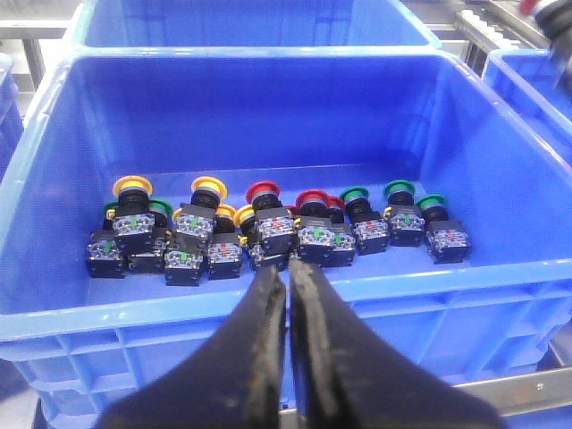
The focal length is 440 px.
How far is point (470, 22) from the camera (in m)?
1.12
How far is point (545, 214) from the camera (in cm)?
37.3
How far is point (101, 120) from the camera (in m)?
0.49
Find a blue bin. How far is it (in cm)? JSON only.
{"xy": [108, 22], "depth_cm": 61.5}
